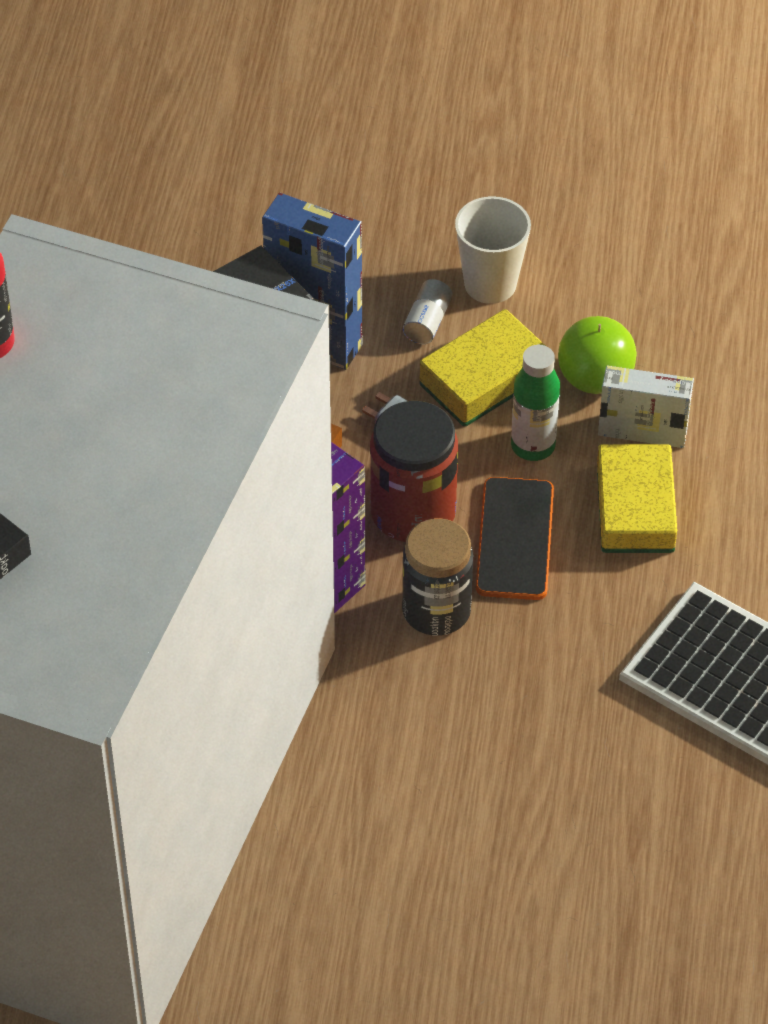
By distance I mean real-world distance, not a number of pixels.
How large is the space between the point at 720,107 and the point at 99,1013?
1273 mm

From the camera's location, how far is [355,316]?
3.050 metres

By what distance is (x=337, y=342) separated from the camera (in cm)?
305.7

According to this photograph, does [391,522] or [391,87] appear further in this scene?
[391,87]

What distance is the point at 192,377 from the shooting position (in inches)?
96.73

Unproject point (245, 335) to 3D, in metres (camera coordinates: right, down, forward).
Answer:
(-0.112, -0.143, 2.484)

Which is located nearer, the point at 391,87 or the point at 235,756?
the point at 235,756

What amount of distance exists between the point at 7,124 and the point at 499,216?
0.562 metres

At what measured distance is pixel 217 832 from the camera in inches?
104.10

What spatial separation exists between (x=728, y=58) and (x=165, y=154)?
0.628 metres

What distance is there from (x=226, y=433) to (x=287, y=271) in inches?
24.09

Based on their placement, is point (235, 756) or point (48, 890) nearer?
point (48, 890)

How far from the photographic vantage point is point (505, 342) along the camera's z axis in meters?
3.059

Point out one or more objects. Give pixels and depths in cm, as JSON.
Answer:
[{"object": "battery", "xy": [427, 311], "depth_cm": 309.1}, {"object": "sponge", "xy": [636, 498], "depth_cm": 294.5}]

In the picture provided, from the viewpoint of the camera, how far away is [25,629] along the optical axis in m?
2.307

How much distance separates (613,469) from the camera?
9.732 ft

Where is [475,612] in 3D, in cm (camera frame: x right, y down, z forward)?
(8.7, 9.5, 290.4)

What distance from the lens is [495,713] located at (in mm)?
2835
